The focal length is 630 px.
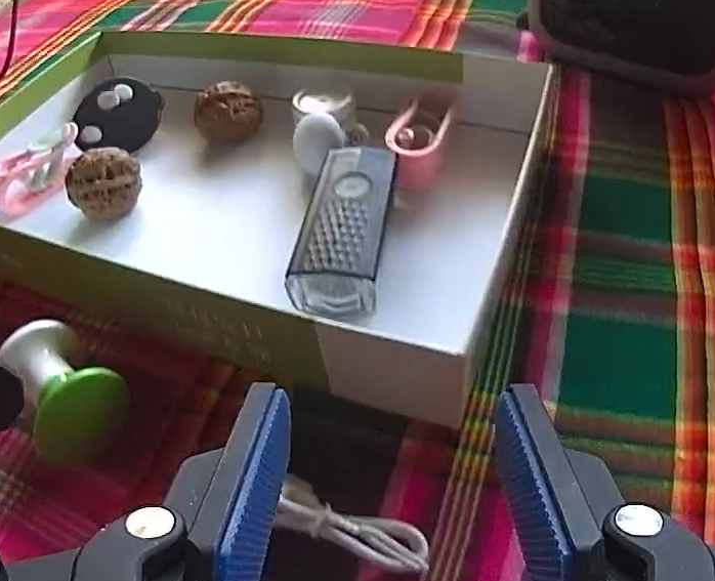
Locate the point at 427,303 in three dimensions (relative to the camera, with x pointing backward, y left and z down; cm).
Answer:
(-20.0, -2.2, 0.4)

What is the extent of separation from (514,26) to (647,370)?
0.24 m

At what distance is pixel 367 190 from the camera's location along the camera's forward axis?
0.20 metres

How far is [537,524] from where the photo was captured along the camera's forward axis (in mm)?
86

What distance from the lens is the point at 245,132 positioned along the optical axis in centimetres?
26.5

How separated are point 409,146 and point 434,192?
0.02 metres

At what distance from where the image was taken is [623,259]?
0.676 feet

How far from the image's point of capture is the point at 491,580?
141 millimetres

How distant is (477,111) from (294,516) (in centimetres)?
18.2

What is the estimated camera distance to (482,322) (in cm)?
16.0

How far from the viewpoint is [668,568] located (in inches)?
2.64

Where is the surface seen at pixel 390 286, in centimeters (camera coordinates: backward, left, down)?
(-20.6, -1.1, -0.1)

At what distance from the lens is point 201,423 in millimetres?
179

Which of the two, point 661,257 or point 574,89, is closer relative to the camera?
point 661,257

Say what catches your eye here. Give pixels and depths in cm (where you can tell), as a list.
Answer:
- white-and-green spool (65, 381): 15.2 cm
- shallow green-and-white box (392, 350): 15.0 cm
- black bike light (343, 233): 19.1 cm
- coiled white cable (362, 535)

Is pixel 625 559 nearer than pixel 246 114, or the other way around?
pixel 625 559

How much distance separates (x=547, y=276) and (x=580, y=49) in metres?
0.14

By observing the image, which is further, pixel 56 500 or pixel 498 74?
pixel 498 74
